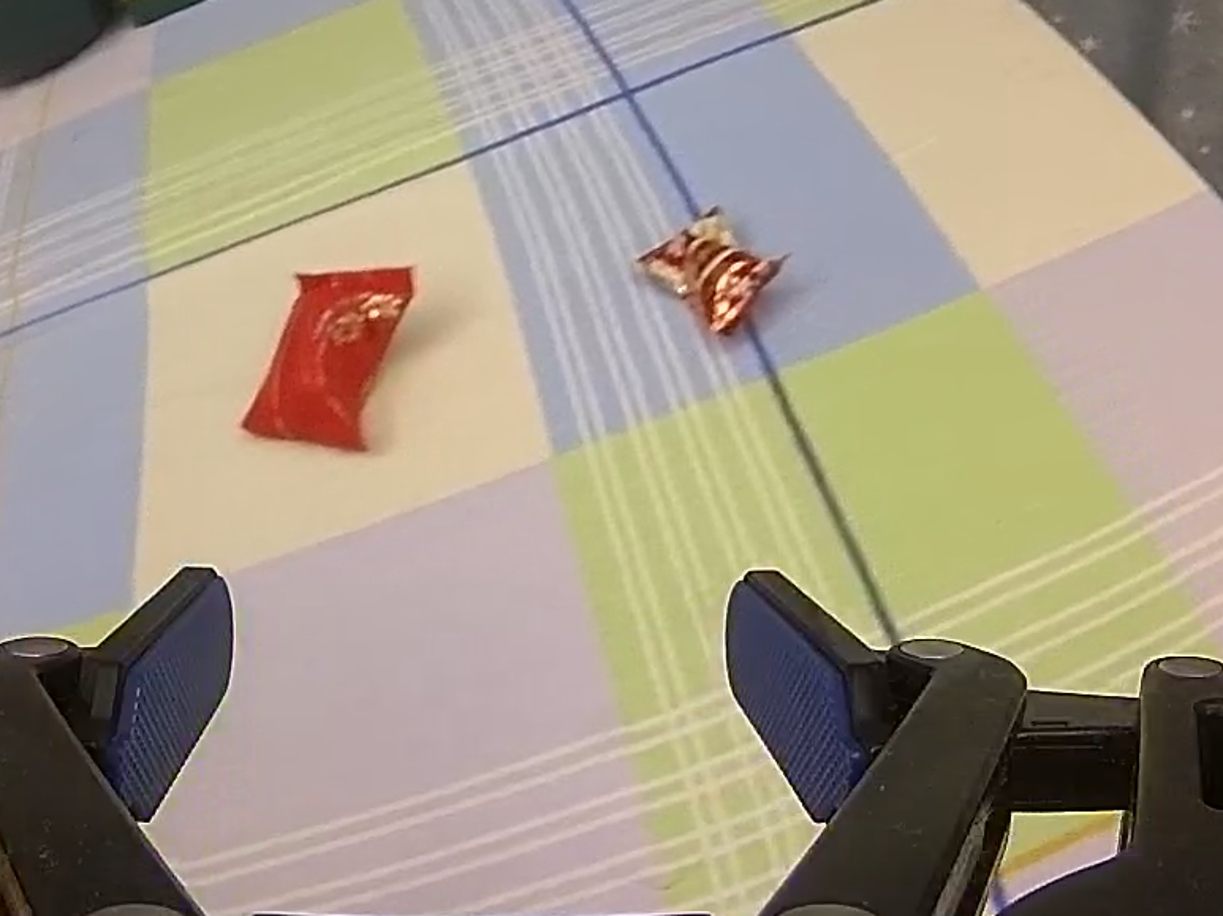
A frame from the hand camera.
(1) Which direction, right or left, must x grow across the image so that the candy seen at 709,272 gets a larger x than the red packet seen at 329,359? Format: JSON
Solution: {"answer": "right"}
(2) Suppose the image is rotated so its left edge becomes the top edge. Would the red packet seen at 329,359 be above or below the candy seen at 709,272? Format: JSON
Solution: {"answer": "above"}
